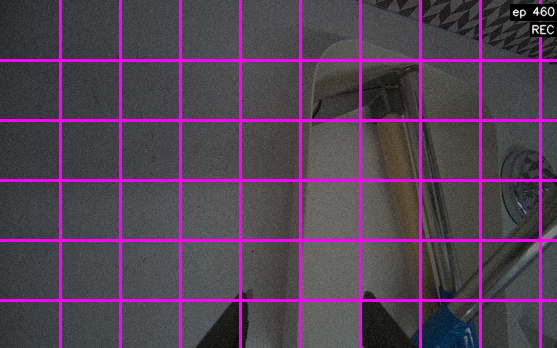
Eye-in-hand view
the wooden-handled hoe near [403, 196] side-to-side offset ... 14.9 centimetres right
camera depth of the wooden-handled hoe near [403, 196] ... 24.9 centimetres
